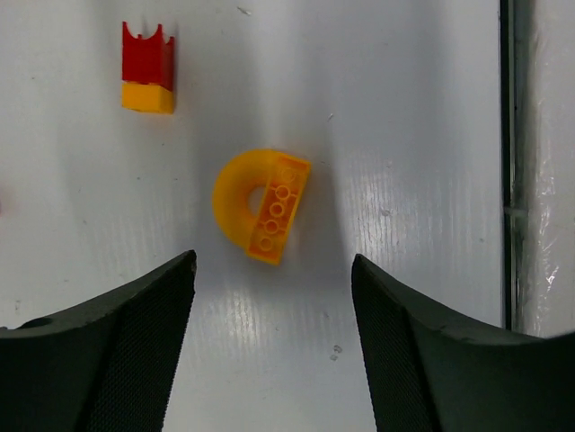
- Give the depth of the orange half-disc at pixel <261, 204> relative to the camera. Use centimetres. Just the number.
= 15.5
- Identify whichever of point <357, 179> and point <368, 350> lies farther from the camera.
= point <357, 179>
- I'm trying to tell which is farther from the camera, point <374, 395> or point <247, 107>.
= point <247, 107>
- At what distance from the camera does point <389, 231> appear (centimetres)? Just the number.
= 16.6
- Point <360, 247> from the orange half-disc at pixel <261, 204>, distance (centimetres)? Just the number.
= 5.2
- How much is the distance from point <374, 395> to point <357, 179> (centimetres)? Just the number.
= 9.0
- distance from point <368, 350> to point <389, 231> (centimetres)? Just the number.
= 6.4
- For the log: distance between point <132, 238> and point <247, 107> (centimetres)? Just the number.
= 8.2
